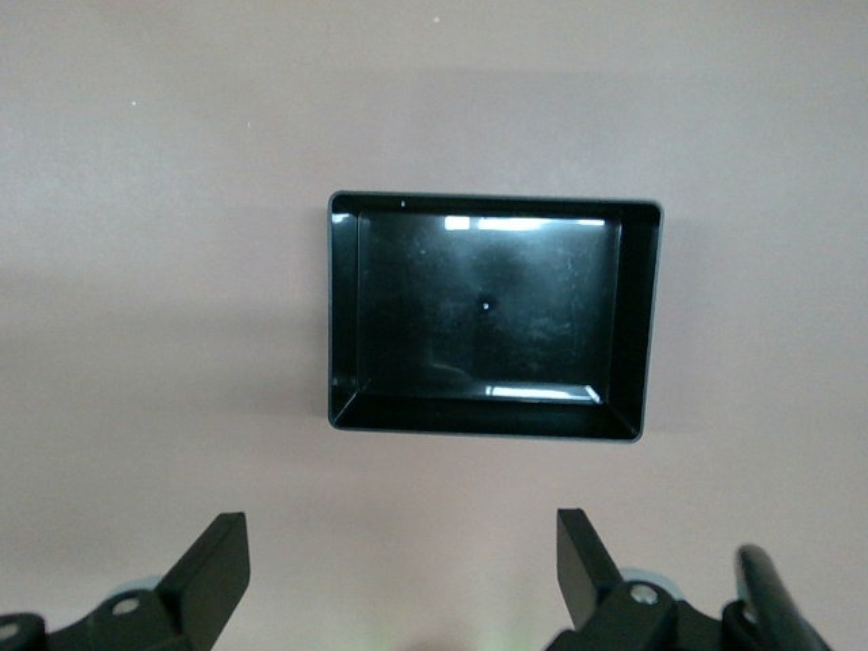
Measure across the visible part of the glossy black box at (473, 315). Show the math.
Actual size ≈ 32.8 cm
Endpoints: (330, 311), (650, 321)
Apparent size = sqrt((650 - 330)^2 + (321 - 311)^2) = 320 px
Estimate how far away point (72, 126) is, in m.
0.61
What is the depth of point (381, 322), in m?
0.62
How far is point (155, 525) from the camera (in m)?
0.68
